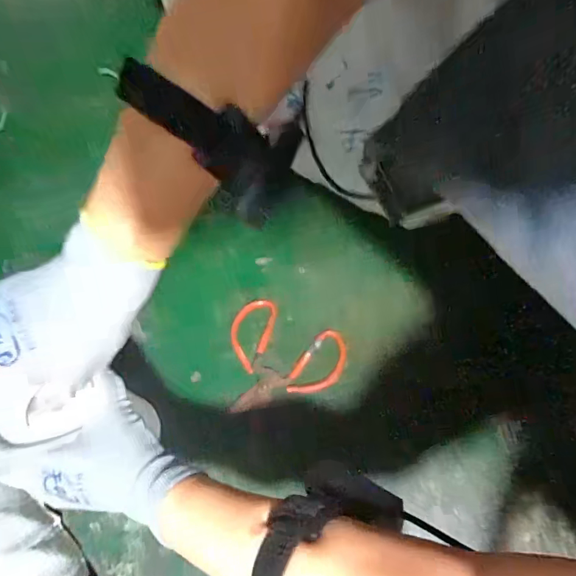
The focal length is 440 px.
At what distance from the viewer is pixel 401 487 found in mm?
482

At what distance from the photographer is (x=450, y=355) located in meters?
0.543

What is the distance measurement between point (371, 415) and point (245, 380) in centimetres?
16.5

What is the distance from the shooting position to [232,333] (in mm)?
562

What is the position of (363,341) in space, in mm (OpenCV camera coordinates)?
(94, 72, 558)

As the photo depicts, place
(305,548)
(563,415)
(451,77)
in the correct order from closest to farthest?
1. (305,548)
2. (451,77)
3. (563,415)

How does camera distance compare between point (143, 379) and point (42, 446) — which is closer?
point (42, 446)

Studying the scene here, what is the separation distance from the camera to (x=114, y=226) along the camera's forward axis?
26.6 centimetres

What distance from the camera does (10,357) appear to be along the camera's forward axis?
0.895 feet

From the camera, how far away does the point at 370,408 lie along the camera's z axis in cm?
53.3

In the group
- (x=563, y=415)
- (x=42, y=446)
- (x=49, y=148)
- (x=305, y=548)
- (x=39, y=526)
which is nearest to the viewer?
(x=305, y=548)

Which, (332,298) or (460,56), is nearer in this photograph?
(460,56)

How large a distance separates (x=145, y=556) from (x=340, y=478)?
23.9cm

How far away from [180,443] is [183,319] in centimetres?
15.3

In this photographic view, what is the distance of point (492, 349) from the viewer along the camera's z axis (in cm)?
53.4

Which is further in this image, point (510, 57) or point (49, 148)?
point (49, 148)

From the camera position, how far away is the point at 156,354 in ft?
1.751

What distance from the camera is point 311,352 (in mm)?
547

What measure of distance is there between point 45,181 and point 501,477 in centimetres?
89.6

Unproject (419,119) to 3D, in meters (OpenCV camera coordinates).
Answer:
(0.070, -0.086, 0.257)

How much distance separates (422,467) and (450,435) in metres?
0.053

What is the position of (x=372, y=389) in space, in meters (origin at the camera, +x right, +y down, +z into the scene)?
(0.104, 0.130, 0.539)

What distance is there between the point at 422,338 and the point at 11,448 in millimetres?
451
